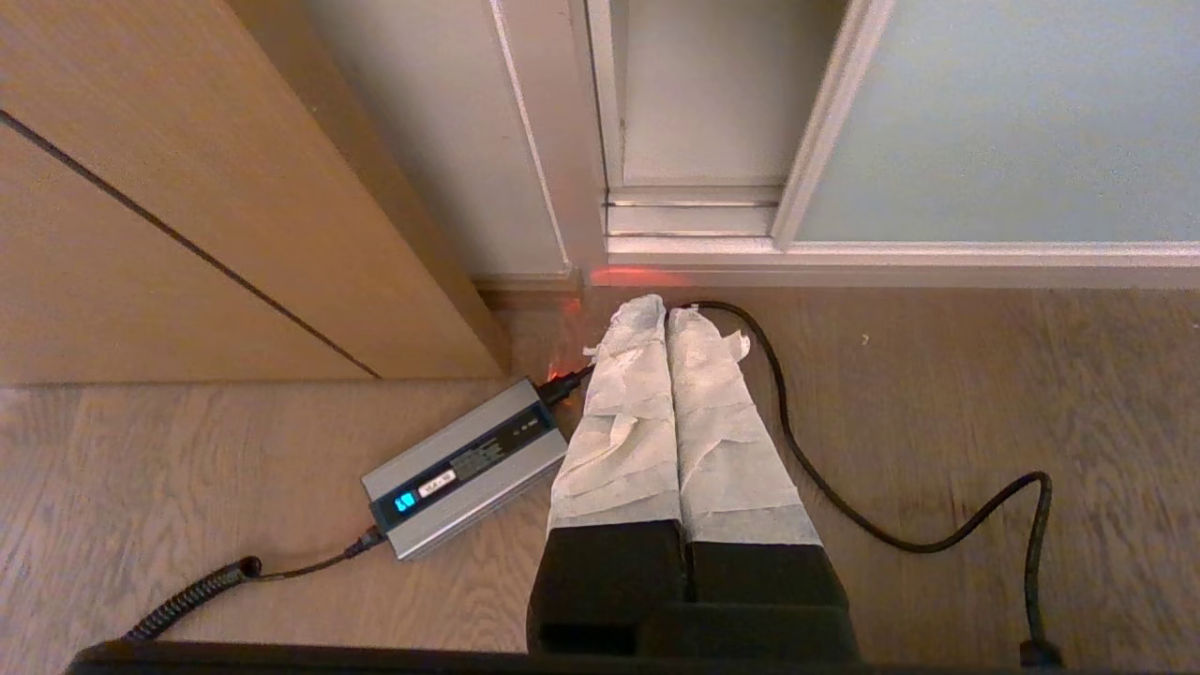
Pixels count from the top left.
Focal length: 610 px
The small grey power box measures 11 centimetres across.
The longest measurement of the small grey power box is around 22 centimetres.
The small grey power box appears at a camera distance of 67 centimetres.
